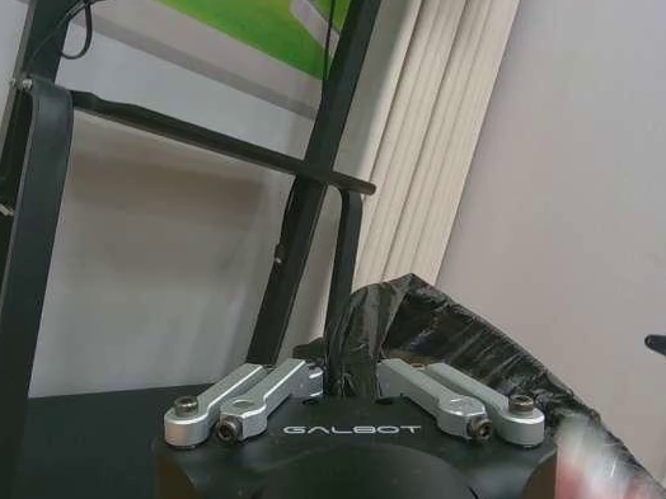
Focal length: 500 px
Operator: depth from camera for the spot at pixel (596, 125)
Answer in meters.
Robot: 1.12 meters.
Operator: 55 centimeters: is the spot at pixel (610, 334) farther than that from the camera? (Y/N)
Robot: Y.
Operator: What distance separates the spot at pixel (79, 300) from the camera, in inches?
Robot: 34 inches.
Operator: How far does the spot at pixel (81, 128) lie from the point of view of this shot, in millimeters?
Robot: 791 millimeters.
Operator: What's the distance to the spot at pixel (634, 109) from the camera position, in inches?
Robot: 42 inches.
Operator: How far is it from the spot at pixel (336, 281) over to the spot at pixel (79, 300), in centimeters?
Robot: 46 centimeters.
